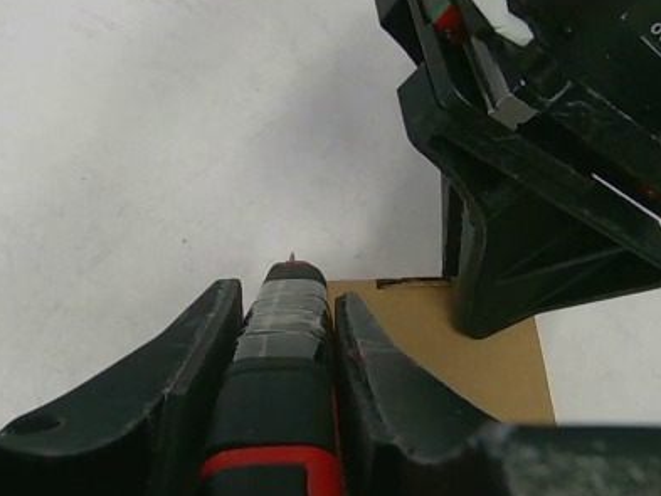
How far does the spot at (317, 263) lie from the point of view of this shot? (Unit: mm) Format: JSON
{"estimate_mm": 304}
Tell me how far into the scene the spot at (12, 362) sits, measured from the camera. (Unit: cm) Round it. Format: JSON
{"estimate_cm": 27}
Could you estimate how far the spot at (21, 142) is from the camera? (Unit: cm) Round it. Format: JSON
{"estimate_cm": 30}
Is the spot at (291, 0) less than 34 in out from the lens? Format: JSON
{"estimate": true}
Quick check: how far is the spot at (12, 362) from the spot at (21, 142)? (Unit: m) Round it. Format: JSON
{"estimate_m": 0.10}
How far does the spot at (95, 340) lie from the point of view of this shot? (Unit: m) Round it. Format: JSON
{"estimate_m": 0.28}
